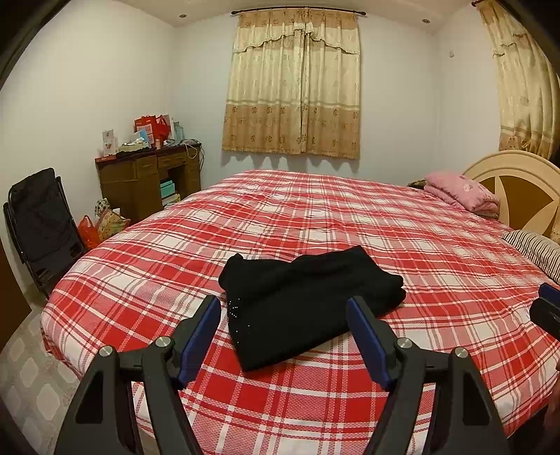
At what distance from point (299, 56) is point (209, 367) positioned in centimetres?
258.6

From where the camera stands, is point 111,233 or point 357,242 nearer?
point 357,242

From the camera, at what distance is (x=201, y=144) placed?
2305mm

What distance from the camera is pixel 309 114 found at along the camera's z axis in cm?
198.5

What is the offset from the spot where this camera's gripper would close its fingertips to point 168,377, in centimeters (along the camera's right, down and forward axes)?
(-3.9, 1.2, -7.5)

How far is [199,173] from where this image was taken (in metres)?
2.39

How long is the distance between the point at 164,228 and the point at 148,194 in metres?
1.44

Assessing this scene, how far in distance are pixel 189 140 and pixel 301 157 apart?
131.0 centimetres

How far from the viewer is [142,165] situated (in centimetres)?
144.9

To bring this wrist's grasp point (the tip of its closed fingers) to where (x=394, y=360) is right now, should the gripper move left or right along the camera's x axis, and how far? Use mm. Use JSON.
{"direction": "right", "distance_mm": 43}

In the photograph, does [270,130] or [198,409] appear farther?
[270,130]

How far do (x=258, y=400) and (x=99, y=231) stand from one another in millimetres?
1878

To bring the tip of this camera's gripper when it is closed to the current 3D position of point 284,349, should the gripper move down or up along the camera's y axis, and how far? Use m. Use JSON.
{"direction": "down", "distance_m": 0.093}

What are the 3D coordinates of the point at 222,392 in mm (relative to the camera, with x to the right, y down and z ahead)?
(-69, 172, 196)

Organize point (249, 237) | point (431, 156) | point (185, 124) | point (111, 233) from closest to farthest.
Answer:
1. point (249, 237)
2. point (111, 233)
3. point (431, 156)
4. point (185, 124)

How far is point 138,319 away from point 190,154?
2318 mm

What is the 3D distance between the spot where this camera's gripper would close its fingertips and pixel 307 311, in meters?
0.17

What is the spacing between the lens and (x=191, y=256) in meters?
0.41

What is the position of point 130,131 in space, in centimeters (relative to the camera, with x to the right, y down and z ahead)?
(-162.7, -118.6, 166.2)

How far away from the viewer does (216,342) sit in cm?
25.2

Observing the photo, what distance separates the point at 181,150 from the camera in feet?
6.47

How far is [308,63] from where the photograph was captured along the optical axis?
1717 mm

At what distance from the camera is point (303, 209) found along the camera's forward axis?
29.20 inches

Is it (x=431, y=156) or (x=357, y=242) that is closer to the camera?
(x=357, y=242)

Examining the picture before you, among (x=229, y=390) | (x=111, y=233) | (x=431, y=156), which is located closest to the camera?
(x=229, y=390)

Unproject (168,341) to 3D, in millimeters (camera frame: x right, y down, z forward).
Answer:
(-46, 40, 72)

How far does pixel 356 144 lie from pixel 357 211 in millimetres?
1665
